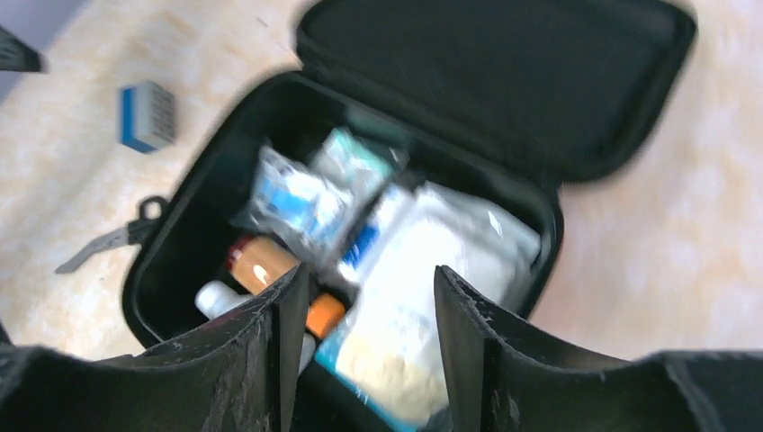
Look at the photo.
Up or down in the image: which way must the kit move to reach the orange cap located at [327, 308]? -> Down
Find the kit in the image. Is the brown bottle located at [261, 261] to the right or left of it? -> Left
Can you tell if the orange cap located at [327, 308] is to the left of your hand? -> Yes
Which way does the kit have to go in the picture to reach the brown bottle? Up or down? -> Down
